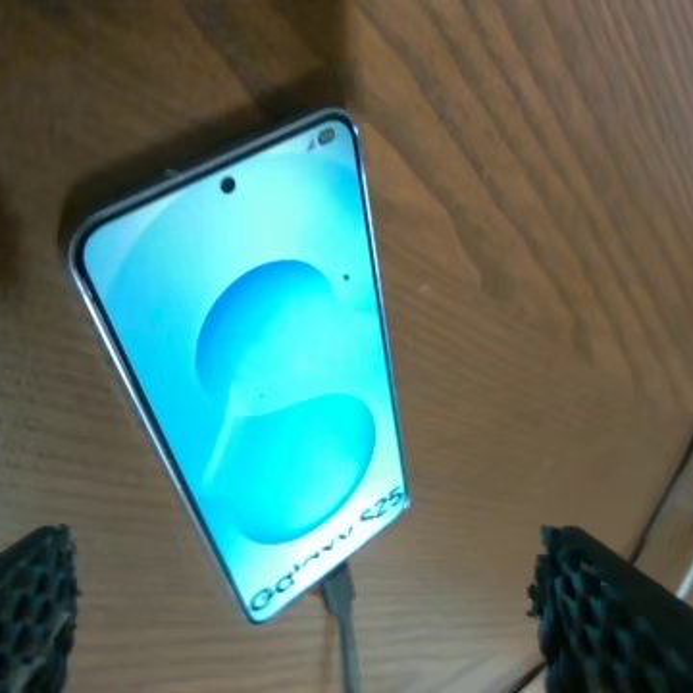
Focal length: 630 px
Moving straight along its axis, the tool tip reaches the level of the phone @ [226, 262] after 0.059 meters.
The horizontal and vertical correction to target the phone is 0.015 meters left and 0.029 meters up.
